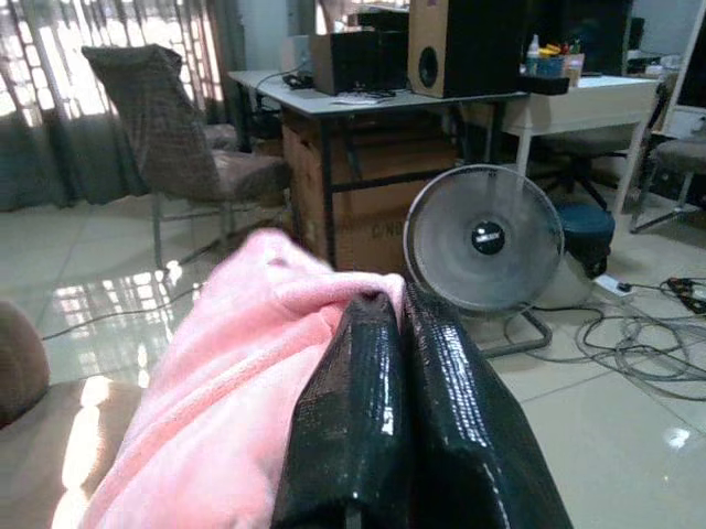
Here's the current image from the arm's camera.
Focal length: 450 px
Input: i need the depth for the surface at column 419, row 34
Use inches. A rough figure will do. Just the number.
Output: 49
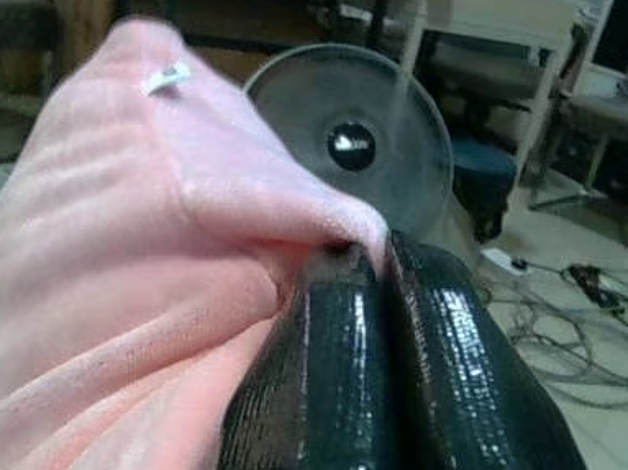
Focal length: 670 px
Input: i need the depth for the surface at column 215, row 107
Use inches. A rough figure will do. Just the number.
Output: 8
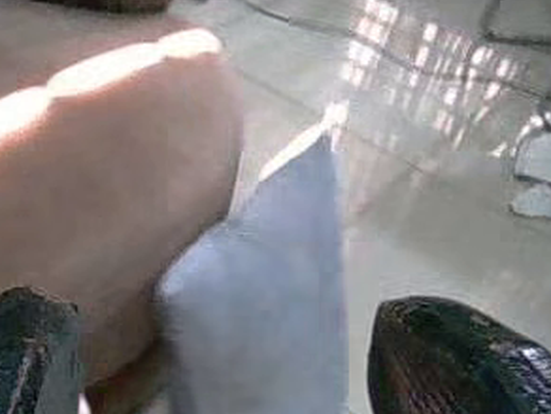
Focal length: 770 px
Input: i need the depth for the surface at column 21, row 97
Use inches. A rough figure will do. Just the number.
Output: 27
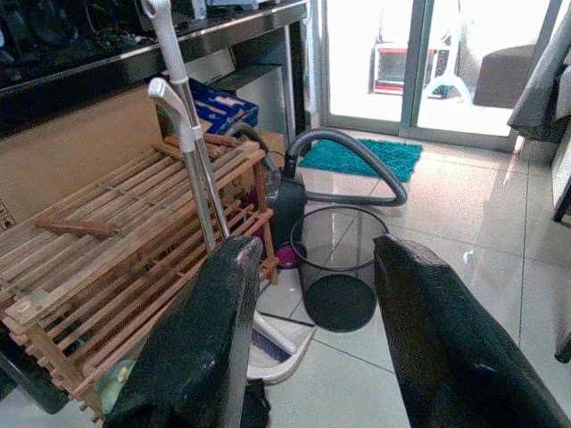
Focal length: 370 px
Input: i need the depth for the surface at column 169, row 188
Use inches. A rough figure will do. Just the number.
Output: 31
